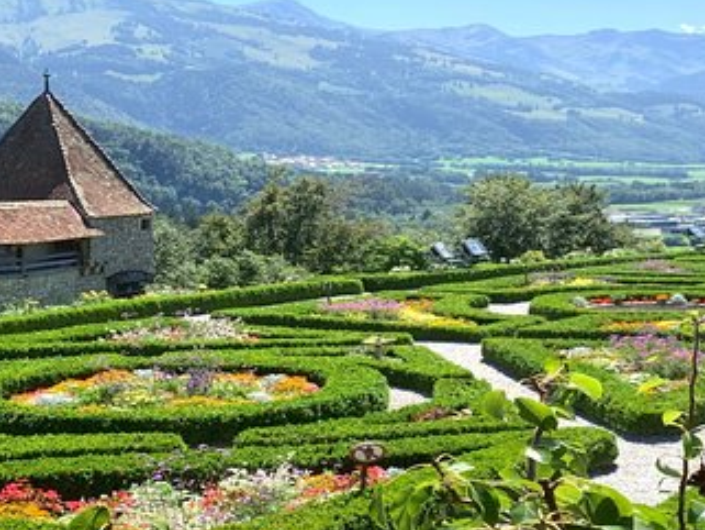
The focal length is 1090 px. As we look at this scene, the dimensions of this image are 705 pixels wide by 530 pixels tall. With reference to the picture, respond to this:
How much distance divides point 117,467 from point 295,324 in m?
8.47

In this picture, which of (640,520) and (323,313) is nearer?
(640,520)

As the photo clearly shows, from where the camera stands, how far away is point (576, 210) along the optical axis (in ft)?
137

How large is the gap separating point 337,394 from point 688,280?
12473 mm

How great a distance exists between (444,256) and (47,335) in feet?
55.1

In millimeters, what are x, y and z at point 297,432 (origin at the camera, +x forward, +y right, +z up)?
(9675, -485, -1486)

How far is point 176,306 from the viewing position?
1908 centimetres

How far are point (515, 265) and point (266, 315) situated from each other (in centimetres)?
936

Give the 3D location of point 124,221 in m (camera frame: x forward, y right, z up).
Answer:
(29.15, -6.04, 1.16)

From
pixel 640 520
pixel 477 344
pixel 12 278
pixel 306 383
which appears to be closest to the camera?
pixel 640 520

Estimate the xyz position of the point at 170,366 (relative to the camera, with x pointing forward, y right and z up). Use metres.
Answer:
(13.04, -2.17, -1.21)

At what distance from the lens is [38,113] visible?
101ft

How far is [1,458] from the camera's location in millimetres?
9107

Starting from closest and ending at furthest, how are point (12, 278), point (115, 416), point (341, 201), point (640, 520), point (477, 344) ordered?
1. point (640, 520)
2. point (115, 416)
3. point (477, 344)
4. point (12, 278)
5. point (341, 201)

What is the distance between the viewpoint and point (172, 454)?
899 cm

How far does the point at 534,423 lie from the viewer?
5.40 feet

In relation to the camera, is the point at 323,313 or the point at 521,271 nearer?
the point at 323,313

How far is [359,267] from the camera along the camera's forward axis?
3111cm

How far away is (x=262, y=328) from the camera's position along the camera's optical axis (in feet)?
53.7

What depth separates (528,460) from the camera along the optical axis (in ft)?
5.29

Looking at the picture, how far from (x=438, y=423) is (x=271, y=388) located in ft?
9.85

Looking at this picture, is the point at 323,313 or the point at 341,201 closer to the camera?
the point at 323,313

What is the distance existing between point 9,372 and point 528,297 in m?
10.6
